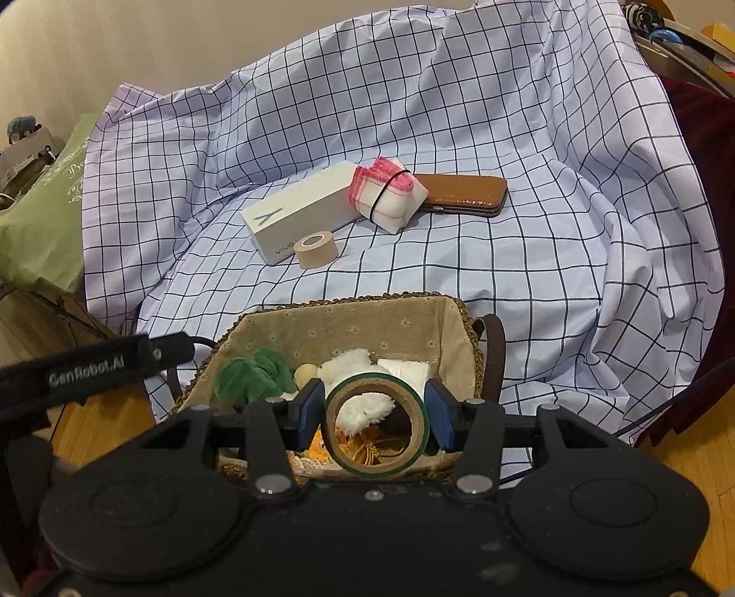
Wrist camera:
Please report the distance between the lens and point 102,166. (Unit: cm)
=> 44.8 centimeters
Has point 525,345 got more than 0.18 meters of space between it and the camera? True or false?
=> true
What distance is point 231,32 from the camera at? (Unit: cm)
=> 48.7 centimeters
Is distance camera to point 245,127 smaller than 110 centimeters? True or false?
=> true
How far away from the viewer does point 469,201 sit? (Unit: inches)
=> 15.5 inches
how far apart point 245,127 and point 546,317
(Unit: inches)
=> 23.8 inches
